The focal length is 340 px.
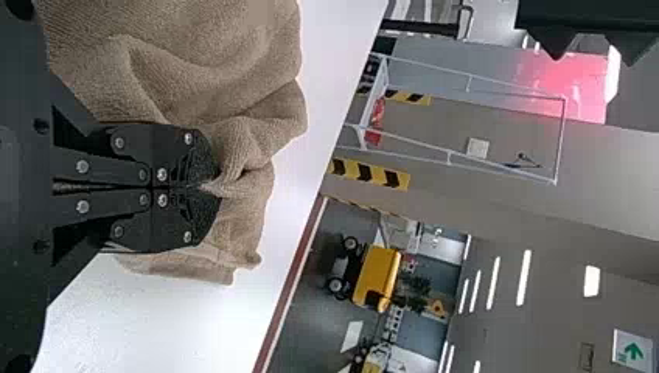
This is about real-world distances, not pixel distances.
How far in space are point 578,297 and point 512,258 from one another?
140.05 inches

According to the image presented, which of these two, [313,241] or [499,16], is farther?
[499,16]

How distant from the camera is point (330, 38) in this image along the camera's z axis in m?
0.52

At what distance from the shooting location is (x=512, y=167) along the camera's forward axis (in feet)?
6.74

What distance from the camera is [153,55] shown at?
0.20 meters

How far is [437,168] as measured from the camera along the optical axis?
86.22 inches

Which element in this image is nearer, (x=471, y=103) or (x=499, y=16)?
(x=471, y=103)

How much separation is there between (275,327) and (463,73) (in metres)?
2.44

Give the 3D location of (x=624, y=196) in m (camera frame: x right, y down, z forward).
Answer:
(1.639, 0.065, 1.893)

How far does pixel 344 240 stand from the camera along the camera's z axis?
423.3 centimetres

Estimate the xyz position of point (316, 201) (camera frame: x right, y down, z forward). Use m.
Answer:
(-0.162, 0.143, 3.003)

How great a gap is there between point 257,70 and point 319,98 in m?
0.25

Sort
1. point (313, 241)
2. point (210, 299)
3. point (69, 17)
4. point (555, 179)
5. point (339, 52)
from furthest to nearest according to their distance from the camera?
point (313, 241), point (555, 179), point (339, 52), point (210, 299), point (69, 17)

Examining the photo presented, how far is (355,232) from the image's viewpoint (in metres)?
4.91

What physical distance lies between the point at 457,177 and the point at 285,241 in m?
1.83

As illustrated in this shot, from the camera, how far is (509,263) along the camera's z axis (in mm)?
7218

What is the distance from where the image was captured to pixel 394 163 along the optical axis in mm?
2265

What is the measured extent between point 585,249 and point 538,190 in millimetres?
630

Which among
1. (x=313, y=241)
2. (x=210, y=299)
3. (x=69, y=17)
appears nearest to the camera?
(x=69, y=17)

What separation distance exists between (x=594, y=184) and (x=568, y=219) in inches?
10.82

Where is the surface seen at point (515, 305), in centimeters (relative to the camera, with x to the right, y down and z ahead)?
(324.6, 216.3, 601.9)

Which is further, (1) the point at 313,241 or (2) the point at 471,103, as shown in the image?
(1) the point at 313,241

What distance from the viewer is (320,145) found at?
1.909 ft
